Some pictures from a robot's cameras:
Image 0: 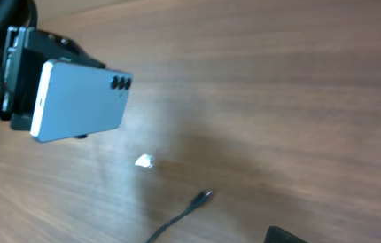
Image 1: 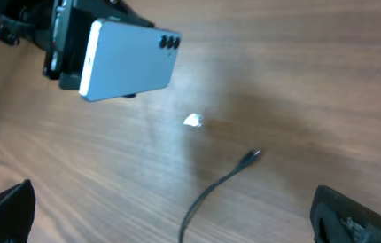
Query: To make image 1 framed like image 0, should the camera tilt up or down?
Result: up
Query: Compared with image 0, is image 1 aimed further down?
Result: yes
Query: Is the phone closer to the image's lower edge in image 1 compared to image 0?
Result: no
